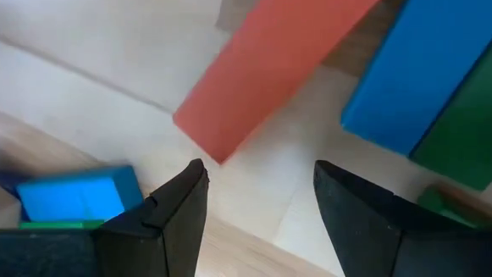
Question: Vertically, in the gripper's view, how far is the green block at (459,151) from the jaws' center line (cm)?
Answer: Around 1.9 centimeters up, I think.

Question: Is the red bar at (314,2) on the left or right of the gripper as seen in the photo?
Answer: Right for the red bar.

Question: Determine, in the wrist camera frame, whether the TCP must shift up or down to point straight at the red bar.
Answer: Up.

Question: Is the green block at (459,151) left or right of the robot hand?
Answer: Right, that's it.

